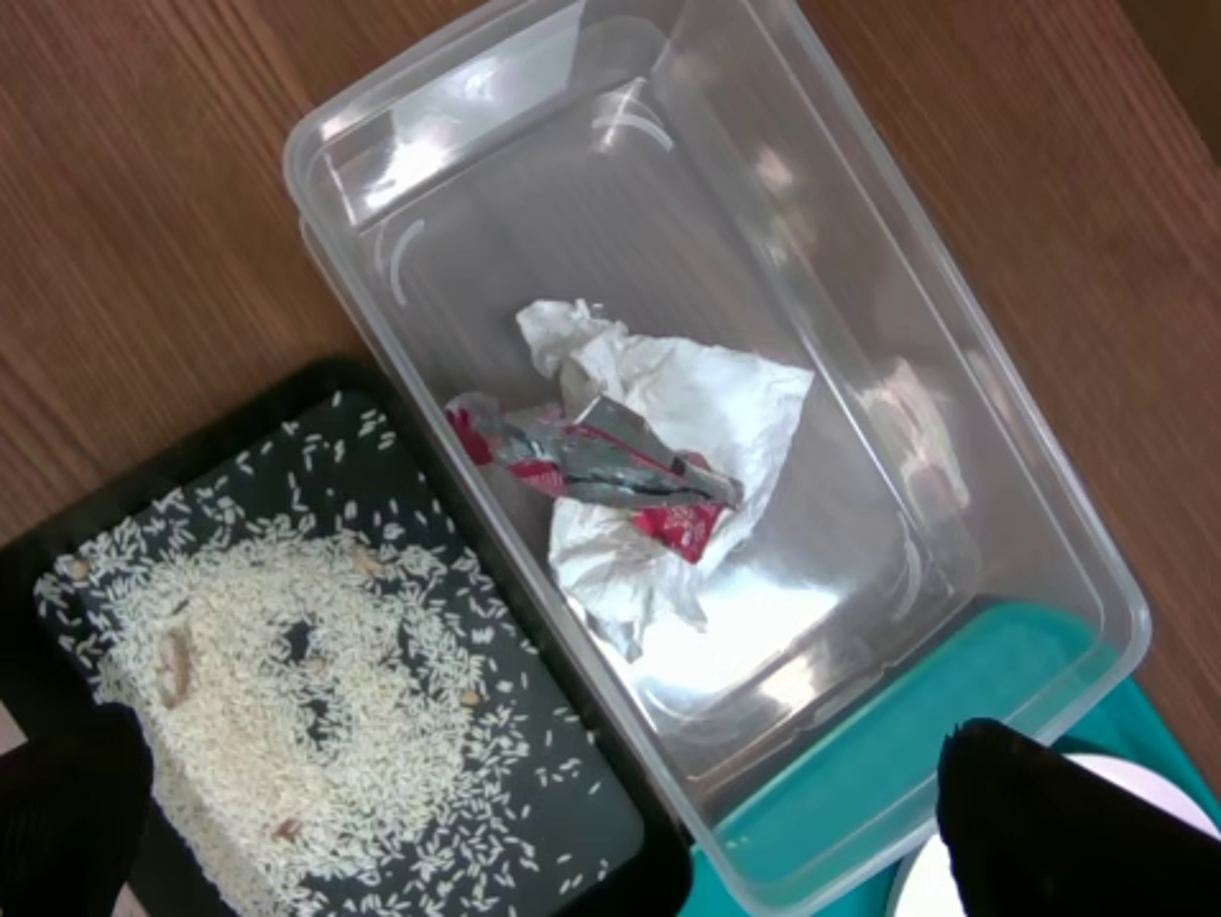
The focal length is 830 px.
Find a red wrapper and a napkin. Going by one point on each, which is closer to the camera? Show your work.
Red wrapper: at (599, 466), depth ~ 28.6 cm
Napkin: at (688, 407), depth ~ 35.8 cm
Comparison: 28.6 < 35.8
Answer: red wrapper
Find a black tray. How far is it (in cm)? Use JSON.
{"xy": [14, 588], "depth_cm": 34.2}
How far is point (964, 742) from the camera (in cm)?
9.2
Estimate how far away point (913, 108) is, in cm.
41.5
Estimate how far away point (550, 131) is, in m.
0.381
